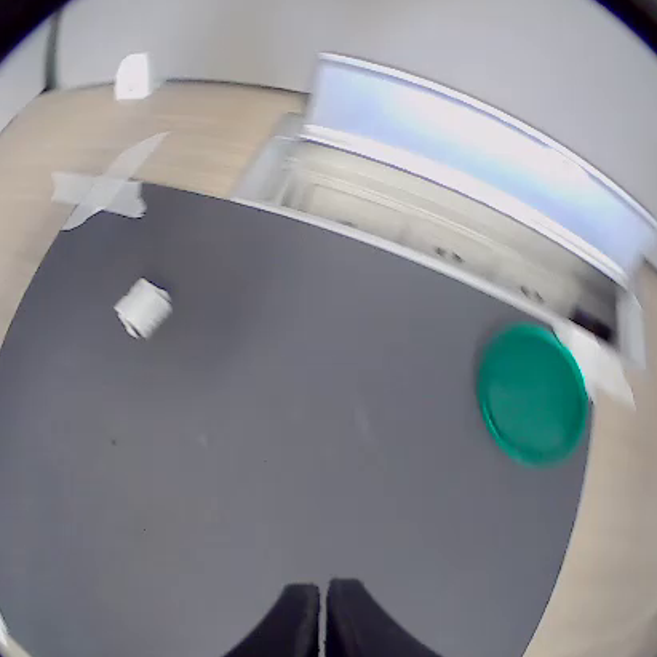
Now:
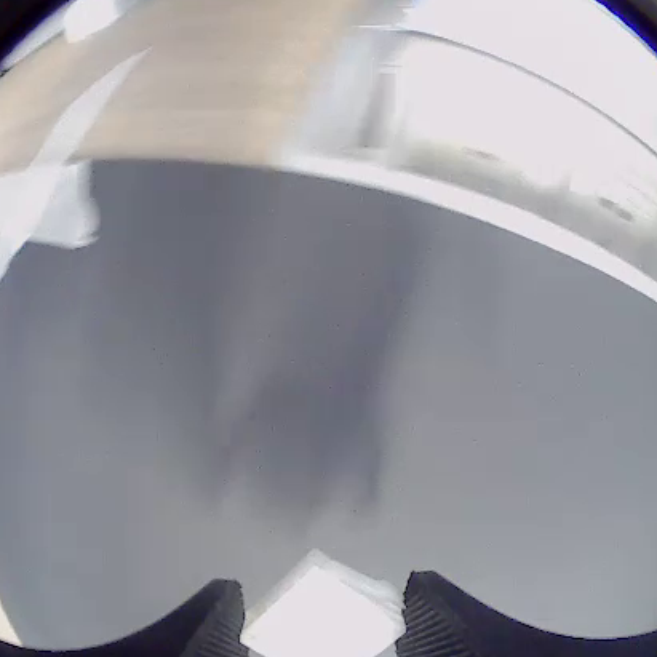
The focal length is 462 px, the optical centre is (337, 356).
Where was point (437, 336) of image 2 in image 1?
[295, 272]
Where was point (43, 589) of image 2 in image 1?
[45, 403]
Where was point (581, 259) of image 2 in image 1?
[374, 250]
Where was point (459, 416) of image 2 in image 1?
[301, 303]
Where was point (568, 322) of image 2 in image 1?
[362, 274]
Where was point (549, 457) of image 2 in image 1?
[348, 329]
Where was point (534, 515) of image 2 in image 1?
[342, 357]
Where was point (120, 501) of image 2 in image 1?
[139, 329]
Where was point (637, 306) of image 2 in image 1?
[412, 273]
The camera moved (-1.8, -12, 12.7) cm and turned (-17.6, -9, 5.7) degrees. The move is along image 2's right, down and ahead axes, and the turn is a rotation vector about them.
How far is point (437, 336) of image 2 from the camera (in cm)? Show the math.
In image 1: (295, 272)
Lens distortion: small
Without the rotation = (295, 272) rotated by (17.6, 9, -5.7) degrees = (351, 113)
Shift in y = 113 − 336 = -223 px
Pixels from centre = 113 − 356 = -243 px
Depth = (focal length × move down − pixels from centre × move ahead) / shift = (462 × (-12) − (-243) × 12.7) / (-223) = (-5544 − (-3086.1)) / (-223) = -2457.9 / (-223) = 11.0 cm
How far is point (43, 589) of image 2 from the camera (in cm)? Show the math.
In image 1: (45, 403)
Lens distortion: too large to triangulate
Depth by eye ≈ 10.5 cm
